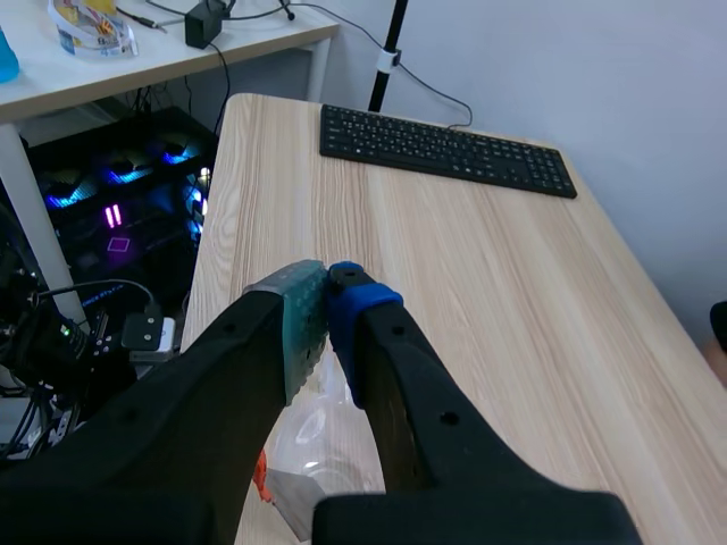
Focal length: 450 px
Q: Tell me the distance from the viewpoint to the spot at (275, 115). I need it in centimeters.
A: ~66.0 cm.
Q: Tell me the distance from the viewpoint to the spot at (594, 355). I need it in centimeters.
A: ~49.5 cm.
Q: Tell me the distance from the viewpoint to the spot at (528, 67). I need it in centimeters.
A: ~76.8 cm.
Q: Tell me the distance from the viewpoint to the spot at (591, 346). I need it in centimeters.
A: ~50.3 cm.
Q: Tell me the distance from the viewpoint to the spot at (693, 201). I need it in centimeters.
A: ~70.4 cm.
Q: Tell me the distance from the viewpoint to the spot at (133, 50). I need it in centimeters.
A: ~66.7 cm.
